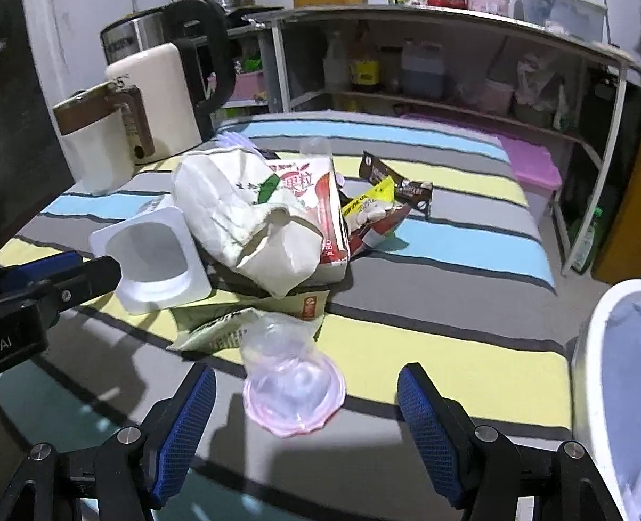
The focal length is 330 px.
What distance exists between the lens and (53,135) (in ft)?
3.210

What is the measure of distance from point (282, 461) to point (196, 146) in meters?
0.426

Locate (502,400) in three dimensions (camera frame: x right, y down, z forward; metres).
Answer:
(0.088, 0.065, 0.129)

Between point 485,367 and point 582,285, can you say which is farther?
point 582,285

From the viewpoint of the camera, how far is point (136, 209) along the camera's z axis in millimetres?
298

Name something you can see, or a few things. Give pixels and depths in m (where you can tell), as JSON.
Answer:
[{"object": "crumpled white paper bag", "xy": [248, 216], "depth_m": 0.129}, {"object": "clear plastic cup", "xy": [290, 376]}]

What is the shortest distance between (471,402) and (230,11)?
1.224 meters

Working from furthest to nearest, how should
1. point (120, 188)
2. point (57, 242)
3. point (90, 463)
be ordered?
point (120, 188) → point (57, 242) → point (90, 463)

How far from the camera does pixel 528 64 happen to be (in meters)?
0.711

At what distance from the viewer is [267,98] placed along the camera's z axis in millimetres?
979

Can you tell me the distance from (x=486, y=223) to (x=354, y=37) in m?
1.101

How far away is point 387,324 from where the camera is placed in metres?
0.171

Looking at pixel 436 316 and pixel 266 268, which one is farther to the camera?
pixel 436 316

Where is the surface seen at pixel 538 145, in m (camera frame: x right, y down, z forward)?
(0.758, -0.415, 0.907)

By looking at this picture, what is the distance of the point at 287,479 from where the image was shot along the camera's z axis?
4.37 inches

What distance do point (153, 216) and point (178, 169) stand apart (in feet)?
0.098

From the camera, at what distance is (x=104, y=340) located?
170mm

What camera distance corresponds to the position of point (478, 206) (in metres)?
0.255
